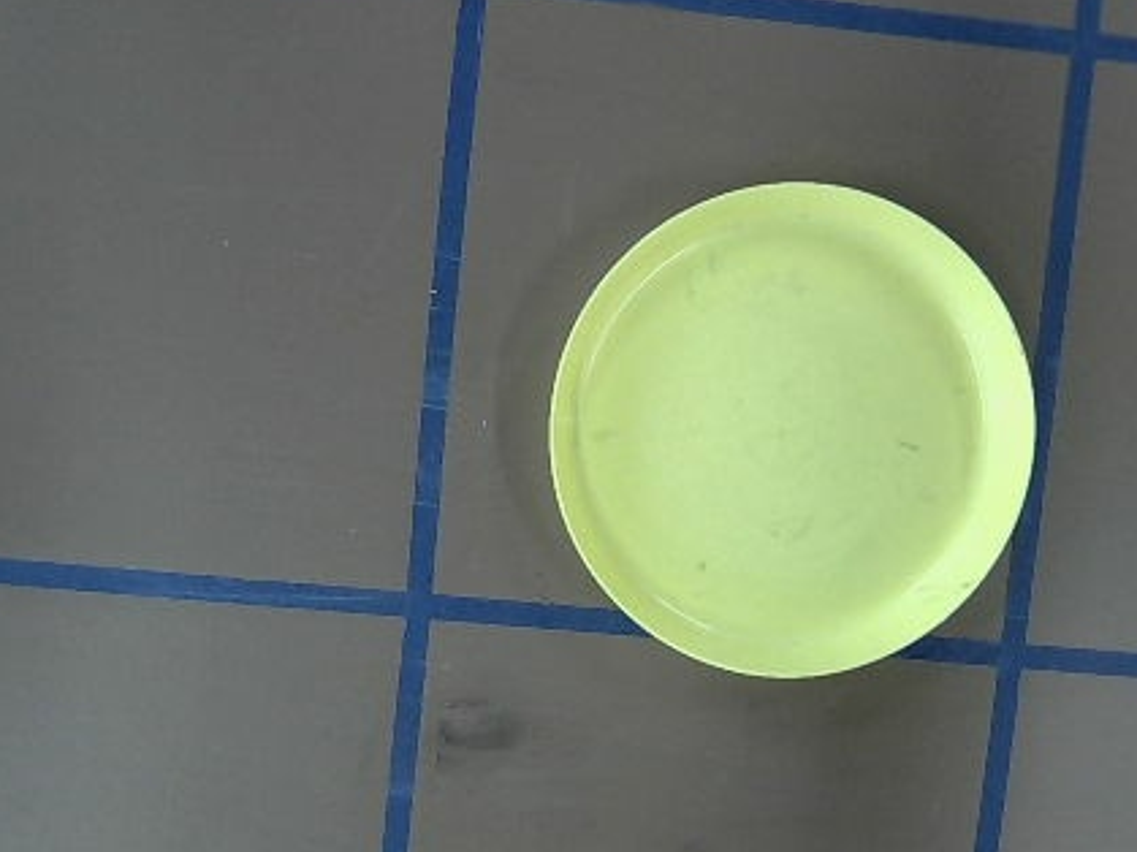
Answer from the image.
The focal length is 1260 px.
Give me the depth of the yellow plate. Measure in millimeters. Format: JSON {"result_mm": 482}
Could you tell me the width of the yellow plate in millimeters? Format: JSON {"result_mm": 183}
